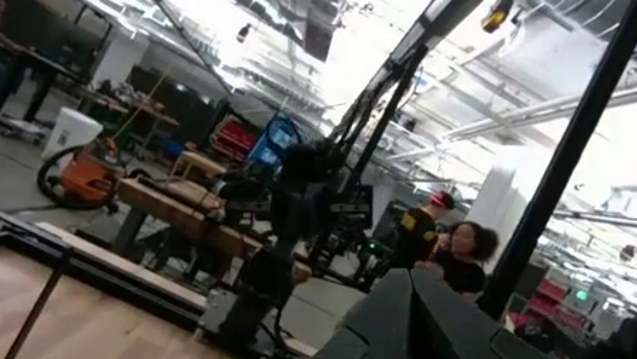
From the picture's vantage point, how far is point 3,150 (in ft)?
15.424

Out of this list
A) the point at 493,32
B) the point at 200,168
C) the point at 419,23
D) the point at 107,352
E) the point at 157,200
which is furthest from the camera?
the point at 493,32

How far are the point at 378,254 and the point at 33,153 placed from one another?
176.13 inches

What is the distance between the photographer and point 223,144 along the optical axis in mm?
4620

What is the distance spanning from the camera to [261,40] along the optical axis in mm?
5430

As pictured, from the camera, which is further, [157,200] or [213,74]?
[213,74]

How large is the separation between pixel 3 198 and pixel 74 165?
776mm

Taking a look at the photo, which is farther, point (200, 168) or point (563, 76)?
point (563, 76)

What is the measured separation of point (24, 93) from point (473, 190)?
196.13 inches

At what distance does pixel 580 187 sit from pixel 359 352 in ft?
18.410

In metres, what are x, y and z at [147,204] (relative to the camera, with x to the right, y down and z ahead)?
(-0.628, 0.096, 1.790)

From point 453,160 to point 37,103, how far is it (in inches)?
180.31

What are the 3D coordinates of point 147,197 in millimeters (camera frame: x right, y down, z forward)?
(-627, 69, 1790)

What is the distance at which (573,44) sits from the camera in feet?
11.156

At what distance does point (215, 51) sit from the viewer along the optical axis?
5.425 m

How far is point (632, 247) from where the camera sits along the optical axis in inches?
183.22

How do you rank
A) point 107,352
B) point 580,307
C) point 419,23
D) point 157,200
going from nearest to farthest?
point 107,352 → point 157,200 → point 419,23 → point 580,307

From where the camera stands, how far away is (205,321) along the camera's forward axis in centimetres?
74.4

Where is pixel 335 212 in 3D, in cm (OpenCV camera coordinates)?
(2.4, 4.4, 59.9)

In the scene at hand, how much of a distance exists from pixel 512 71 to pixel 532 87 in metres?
0.247

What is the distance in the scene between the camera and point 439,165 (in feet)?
17.528

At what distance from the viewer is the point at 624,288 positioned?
463.1 cm

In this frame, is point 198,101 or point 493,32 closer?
point 493,32
